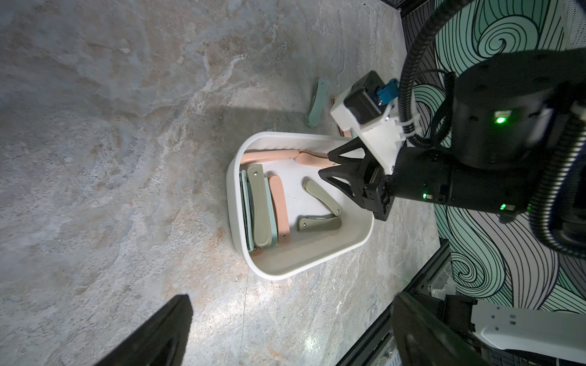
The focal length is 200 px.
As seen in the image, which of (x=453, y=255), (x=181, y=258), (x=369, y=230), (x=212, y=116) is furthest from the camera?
(x=453, y=255)

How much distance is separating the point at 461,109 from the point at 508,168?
64mm

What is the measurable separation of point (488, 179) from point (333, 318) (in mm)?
309

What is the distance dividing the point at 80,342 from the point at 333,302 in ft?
1.098

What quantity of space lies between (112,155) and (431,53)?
85.1 centimetres

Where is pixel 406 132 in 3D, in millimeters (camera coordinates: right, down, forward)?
(118, -51, 206)

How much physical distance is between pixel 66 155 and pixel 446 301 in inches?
27.17

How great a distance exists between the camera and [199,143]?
0.259 meters

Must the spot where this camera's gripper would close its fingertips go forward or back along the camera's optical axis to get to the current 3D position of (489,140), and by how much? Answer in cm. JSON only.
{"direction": "forward", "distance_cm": 6.1}

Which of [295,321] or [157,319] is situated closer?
[157,319]

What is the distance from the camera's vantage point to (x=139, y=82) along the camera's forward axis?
0.227 metres

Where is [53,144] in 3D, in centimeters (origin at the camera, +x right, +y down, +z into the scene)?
(-21.3, -3.7, 18.5)

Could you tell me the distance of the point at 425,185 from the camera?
0.721 ft

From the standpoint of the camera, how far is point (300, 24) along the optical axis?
0.380 m

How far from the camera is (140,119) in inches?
8.86

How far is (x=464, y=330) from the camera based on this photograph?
0.405 meters

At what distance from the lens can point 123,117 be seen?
21.6 centimetres

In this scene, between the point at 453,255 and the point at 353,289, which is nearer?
the point at 353,289

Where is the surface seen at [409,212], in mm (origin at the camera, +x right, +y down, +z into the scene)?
(332, 65, 564)

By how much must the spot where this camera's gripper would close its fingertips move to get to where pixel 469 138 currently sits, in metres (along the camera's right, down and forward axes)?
(0.146, -0.087, 0.070)

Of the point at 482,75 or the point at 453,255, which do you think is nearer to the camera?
the point at 482,75

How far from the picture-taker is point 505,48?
0.533 meters

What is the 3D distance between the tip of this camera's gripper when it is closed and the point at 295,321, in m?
0.270

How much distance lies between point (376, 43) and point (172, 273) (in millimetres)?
650

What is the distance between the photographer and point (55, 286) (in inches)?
7.05

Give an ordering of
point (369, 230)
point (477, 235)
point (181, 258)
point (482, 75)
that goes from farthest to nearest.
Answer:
point (477, 235) > point (369, 230) > point (181, 258) > point (482, 75)

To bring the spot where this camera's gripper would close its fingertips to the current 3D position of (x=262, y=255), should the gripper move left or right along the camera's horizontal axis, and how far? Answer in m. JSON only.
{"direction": "left", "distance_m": 0.036}
